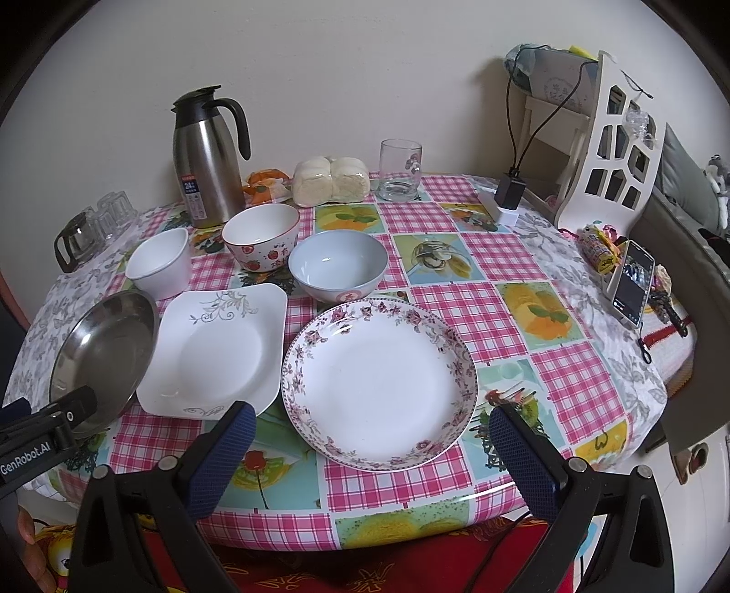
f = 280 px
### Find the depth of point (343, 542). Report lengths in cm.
Somewhere near 17.7cm.

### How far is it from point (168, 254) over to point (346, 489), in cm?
The distance is about 42.9cm.

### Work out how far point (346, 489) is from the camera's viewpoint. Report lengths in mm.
I'd estimate 200mm.

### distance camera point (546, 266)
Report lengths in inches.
Roughly 16.2in.

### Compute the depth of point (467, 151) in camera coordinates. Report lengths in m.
It's 0.632m away.

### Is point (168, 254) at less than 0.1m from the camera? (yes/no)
No

